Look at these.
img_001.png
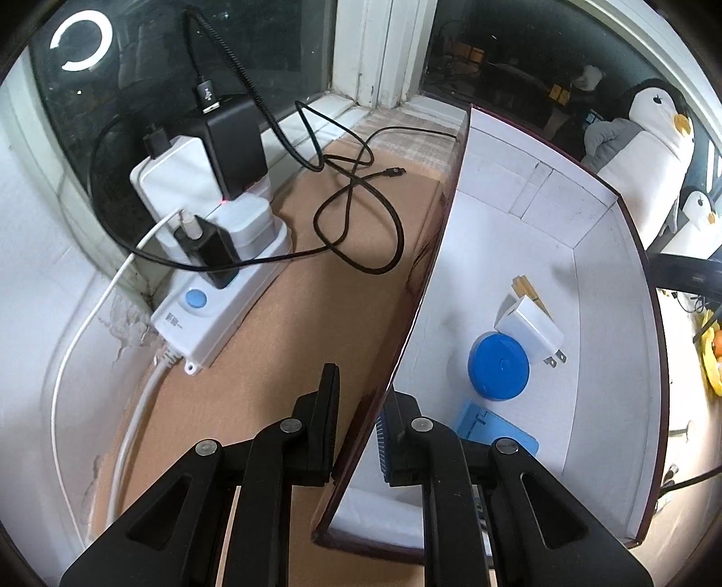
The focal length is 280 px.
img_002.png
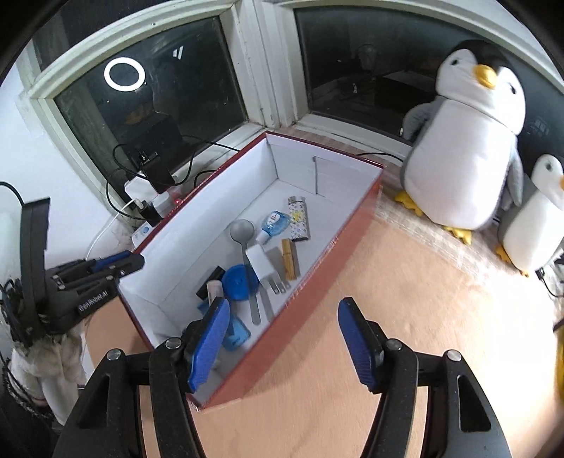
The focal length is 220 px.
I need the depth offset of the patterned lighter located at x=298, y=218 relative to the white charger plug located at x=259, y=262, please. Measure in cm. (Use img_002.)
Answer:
~6.6 centimeters
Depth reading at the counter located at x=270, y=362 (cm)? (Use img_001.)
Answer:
~18.0 centimeters
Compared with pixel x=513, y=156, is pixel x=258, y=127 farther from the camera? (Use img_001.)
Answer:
no
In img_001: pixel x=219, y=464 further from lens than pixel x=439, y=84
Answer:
no
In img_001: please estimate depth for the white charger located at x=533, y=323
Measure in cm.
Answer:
~16.9 centimeters
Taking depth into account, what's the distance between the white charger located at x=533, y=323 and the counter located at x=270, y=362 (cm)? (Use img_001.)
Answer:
~18.7 centimeters
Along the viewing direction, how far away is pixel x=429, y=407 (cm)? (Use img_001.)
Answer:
~17.1 centimeters
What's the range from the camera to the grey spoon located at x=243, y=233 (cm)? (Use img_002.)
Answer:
~32.2 centimeters
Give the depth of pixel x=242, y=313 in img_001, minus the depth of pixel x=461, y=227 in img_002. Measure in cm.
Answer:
-6.9 centimeters
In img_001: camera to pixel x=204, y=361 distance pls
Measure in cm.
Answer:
~16.3 centimeters
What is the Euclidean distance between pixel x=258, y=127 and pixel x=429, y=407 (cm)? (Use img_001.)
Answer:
~21.8 centimeters
